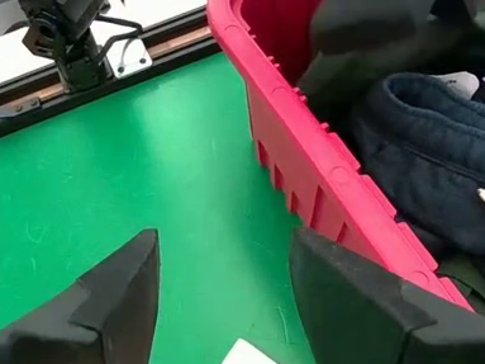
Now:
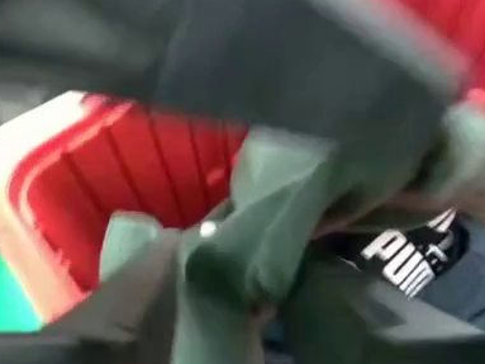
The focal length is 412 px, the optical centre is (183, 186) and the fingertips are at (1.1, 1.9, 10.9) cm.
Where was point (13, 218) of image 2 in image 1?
[235, 19]
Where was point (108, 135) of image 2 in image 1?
out of view
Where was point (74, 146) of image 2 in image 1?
out of view
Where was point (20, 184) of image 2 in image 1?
out of view
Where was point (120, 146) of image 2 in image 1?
out of view
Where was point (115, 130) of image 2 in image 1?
out of view
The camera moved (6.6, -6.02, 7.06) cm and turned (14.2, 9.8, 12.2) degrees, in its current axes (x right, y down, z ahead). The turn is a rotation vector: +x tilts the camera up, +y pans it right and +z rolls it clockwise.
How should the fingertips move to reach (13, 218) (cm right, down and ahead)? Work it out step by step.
In image 1: (235, 19)
Lens distortion: small
With the camera's turn undone = (235, 19) rotated by (-14.2, -9.8, -12.2) degrees = (140, 129)
Shift in x = 140 - 13 = 127 px
Pixels from centre = 140 - 183 = -43 px
Depth = (focal length · move right - pixels from centre · move ahead) / shift = (412 · 6.6 - (-43) · 7.06) / 127 = (2719.2 - (-303.58)) / 127 = 3022.78 / 127 = 23.8 cm
Right of the camera = (x - centre x) · depth / focal length = (13 - 183) · 23.8 / 412 = -9.8 cm
Down from the camera = (y - centre y) · depth / focal length = (218 - 186) · 23.8 / 412 = 1.8 cm
From the fingertips = (right, down, depth) - fingertips = (-9.8, 1.8, 23.8) - (1.1, 1.9, 10.9) = (-10.9, -0.1, 12.9) cm
Between the fingers? no
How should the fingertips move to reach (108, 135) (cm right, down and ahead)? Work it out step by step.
In image 1: out of view, so can't triangulate
Depth ≈ 29.4 cm
Right of the camera = (x - centre x) · depth / focal length = (108 - 183) · 29.4 / 412 = -5.4 cm
Down from the camera = (y - centre y) · depth / focal length = (135 - 186) · 29.4 / 412 = -3.6 cm
From the fingertips = (right, down, depth) - fingertips = (-5.4, -3.6, 29.4) - (1.1, 1.9, 10.9) = (-6.5, -5.5, 18.5) cm
Between the fingers? no
